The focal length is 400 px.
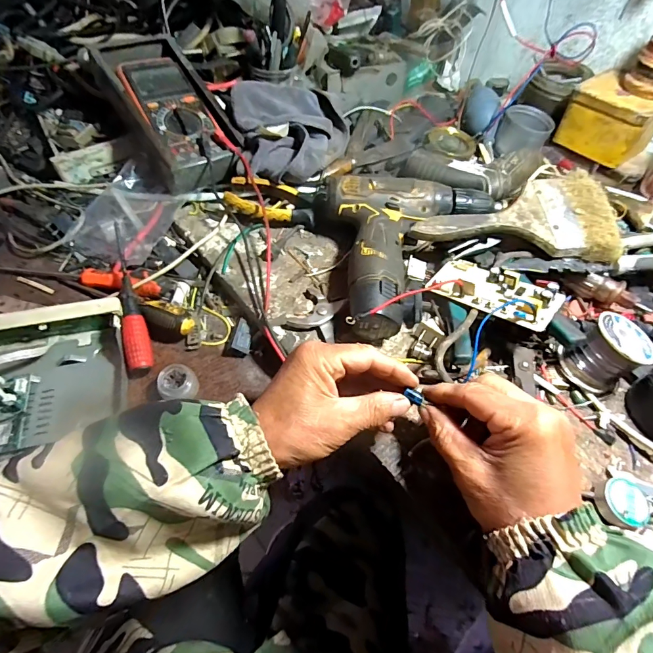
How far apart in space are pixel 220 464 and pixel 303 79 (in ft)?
1.760

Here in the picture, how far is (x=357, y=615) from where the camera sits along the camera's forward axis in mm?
500

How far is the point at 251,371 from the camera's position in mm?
402

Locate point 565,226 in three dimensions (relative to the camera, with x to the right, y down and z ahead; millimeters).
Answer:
(239, -100, 402)

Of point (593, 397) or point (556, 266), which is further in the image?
point (556, 266)

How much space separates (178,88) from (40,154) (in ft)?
0.704

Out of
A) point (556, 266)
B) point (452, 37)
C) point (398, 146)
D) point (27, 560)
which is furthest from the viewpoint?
point (452, 37)

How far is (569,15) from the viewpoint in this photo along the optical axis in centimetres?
56.7

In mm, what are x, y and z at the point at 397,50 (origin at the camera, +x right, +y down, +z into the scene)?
(110, -425, 620)

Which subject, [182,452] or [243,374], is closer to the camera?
[182,452]

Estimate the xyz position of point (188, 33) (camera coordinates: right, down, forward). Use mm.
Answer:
(-215, -455, 624)

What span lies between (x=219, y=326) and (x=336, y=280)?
136 millimetres

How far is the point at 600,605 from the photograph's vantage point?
0.642 ft

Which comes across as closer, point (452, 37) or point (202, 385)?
point (202, 385)

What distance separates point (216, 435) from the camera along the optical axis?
0.861ft

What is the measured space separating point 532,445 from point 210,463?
0.195m

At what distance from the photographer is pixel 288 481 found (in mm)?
1088

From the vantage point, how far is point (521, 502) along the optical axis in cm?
23.7

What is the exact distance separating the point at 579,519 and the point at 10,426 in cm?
44.0

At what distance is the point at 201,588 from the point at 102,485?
41.7 cm

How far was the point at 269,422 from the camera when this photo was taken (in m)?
0.275

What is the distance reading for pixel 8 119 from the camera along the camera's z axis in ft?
1.862

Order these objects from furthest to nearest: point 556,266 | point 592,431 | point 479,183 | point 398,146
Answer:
point 398,146 > point 479,183 > point 556,266 > point 592,431
